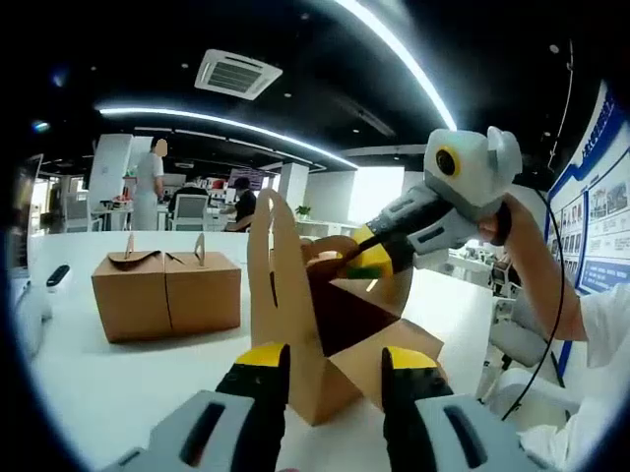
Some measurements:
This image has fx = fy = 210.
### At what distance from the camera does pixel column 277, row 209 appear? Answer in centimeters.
10.5 centimeters

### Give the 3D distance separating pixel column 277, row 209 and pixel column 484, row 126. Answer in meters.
3.487 meters

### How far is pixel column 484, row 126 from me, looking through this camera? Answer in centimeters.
197.6 centimeters

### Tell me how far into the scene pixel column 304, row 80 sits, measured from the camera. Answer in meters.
1.931 meters

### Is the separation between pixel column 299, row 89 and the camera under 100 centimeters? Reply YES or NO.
NO

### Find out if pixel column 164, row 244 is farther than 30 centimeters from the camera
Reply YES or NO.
YES

